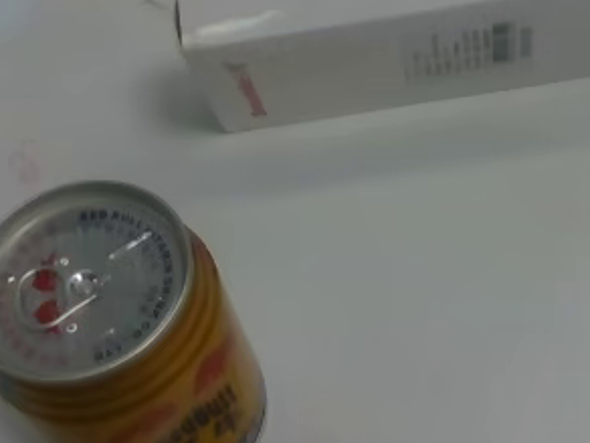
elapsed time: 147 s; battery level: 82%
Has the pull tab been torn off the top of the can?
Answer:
No, the pull tab is still attached to the lid.
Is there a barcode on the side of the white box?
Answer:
Yes, there is.
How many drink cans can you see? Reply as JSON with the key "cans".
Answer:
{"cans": 1}
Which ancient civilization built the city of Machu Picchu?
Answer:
The Inca
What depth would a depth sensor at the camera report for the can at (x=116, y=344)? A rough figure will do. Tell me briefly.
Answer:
13 inches from the camera.
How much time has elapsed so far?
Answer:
147 seconds
